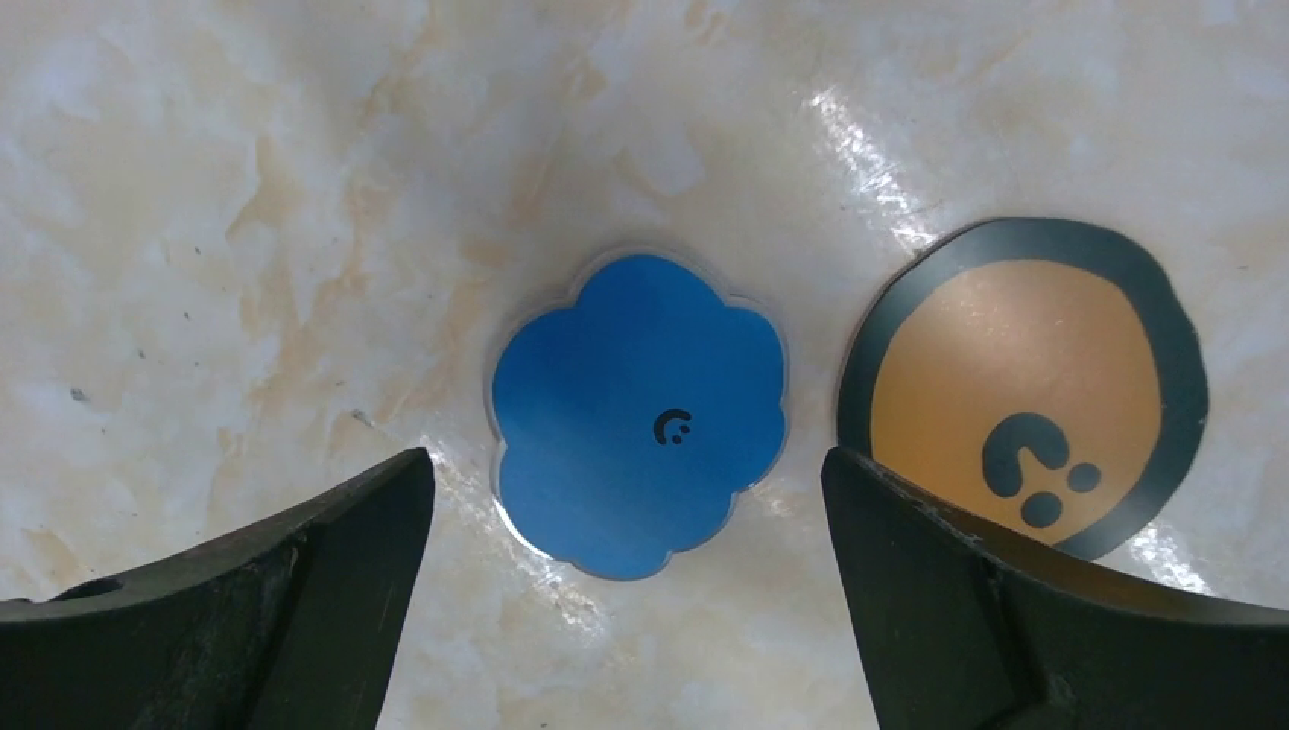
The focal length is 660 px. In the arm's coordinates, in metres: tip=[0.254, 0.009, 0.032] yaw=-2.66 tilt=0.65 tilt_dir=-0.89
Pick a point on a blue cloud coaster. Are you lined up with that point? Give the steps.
Blue cloud coaster: pixel (637, 380)
Spot straight below the gripper: (639, 435)
Error right in the image ≈ -0.001 m
Error up in the image ≈ 0.014 m
Image right, in the arm's axes = (cos(yaw), sin(yaw)) = (cos(-2.66), sin(-2.66)) = (-0.886, -0.463)
Image up, in the arm's axes = (-sin(yaw), cos(yaw)) = (0.463, -0.886)
Move = error right * image right + error up * image up = -0.001 * (-0.886, -0.463) + 0.014 * (0.463, -0.886) = (0.007, -0.012) m
New position = tip + move = (0.254, 0.009) + (0.007, -0.012) = (0.261, -0.003) m
Distance to move = sqrt(0.007^2 + (-0.012)^2) = 0.014 m
Lined up (within 0.02 m)? 0.014 < 0.02, so yes
